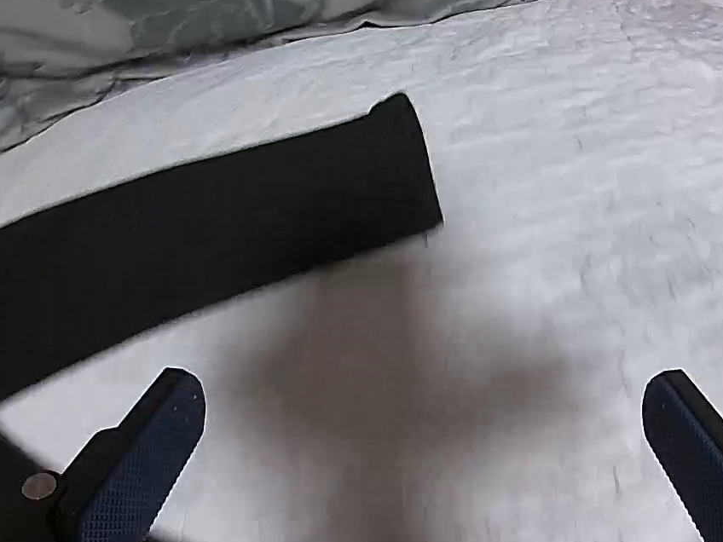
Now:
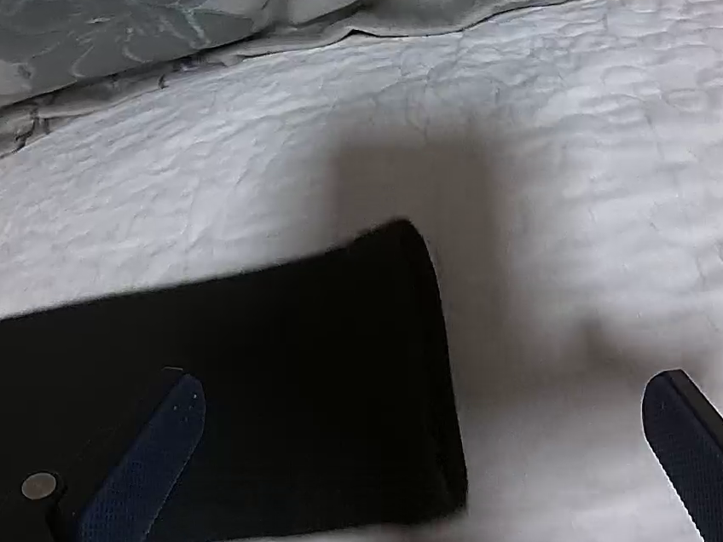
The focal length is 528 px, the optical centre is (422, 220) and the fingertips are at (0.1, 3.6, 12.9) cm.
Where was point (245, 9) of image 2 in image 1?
[304, 0]
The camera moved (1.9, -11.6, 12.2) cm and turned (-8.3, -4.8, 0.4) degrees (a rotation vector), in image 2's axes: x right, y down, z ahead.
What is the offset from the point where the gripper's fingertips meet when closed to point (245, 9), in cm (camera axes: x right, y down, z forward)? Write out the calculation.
Same point in image 1: (304, 0)
Lens distortion: too large to triangulate
Depth ~ 21.4 cm
Right of the camera ~ -8.0 cm
Down from the camera ~ -9.5 cm
From the fingertips = (right, down, depth) - fingertips = (-8.0, -9.5, 21.4) - (0.1, 3.6, 12.9) = (-8.1, -13.1, 8.5) cm
Would closing now pinch that exact spot? no
